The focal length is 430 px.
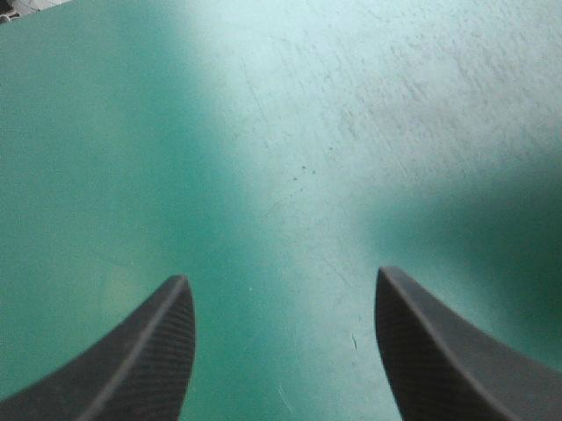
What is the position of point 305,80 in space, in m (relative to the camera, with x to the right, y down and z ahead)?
(0.026, -0.105, 0.417)

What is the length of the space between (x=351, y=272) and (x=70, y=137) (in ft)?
0.977

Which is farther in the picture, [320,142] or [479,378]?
[320,142]

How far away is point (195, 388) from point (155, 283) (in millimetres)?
80

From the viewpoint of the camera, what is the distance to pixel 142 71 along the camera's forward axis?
0.465 meters

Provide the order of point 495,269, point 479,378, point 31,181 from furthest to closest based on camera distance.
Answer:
point 31,181, point 495,269, point 479,378

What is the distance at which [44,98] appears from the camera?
1.519ft

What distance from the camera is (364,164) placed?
0.348 meters

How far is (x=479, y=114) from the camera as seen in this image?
1.182 ft

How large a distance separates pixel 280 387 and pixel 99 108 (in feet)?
1.057

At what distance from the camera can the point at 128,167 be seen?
385 mm

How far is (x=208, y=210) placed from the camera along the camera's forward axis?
345mm

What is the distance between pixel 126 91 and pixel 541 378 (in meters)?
0.448

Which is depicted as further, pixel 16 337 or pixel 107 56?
pixel 107 56

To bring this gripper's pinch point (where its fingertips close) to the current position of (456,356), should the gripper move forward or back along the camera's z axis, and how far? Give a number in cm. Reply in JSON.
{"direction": "back", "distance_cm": 4.5}

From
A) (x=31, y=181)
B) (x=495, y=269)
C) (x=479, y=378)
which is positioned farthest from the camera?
(x=31, y=181)

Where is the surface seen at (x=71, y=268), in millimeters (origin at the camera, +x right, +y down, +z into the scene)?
(-156, 61, 332)

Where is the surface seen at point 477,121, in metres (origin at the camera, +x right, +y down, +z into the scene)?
(0.162, -0.055, 0.357)

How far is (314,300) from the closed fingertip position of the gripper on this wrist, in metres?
0.177

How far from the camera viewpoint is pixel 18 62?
51.1 cm

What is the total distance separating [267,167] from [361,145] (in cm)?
8.0

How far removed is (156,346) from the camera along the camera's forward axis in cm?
8.9

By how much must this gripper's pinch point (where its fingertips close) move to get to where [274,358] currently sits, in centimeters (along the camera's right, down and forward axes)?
(-0.4, 7.5, 15.3)

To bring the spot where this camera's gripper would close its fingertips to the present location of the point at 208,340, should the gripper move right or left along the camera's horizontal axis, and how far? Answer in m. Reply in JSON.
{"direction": "left", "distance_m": 0.047}

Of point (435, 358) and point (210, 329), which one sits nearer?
point (435, 358)

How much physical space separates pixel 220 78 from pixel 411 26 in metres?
0.198

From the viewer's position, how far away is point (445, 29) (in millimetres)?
428
